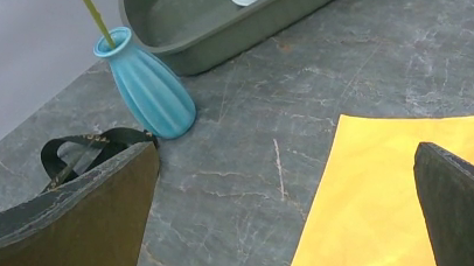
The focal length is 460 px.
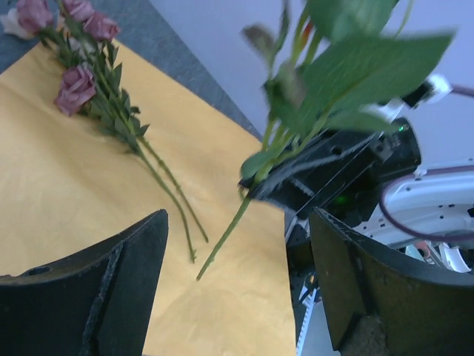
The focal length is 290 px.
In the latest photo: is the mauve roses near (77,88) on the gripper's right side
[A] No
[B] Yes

A

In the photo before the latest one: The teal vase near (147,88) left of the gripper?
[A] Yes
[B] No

A

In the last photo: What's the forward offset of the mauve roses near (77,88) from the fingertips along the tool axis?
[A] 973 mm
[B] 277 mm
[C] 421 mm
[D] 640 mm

B

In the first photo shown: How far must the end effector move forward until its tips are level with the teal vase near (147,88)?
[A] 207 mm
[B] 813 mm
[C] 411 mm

A

